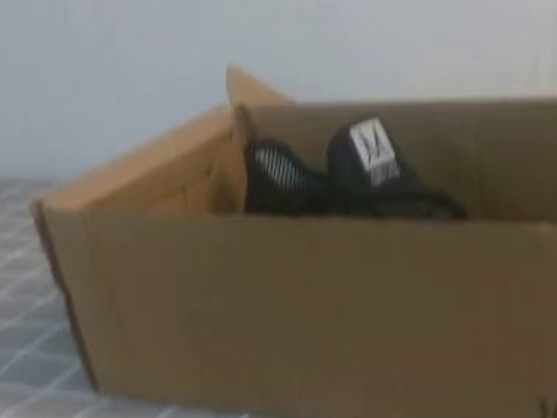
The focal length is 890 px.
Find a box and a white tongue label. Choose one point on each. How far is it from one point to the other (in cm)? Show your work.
Box: at (516, 326), depth ≈ 40.1 cm
White tongue label: at (371, 141), depth ≈ 54.8 cm
Offset in the image plane ≈ 12.8 cm
Depth offset = 54.8 - 40.1 = 14.7 cm
Straight-line distance = √(offset in the image plane² + depth offset²) = √(12.8² + 14.7²) = 19.5 cm
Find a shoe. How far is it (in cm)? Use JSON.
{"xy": [375, 181], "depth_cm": 54.5}
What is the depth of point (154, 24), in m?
0.855
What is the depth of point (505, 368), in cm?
41.5
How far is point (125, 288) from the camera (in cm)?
48.2
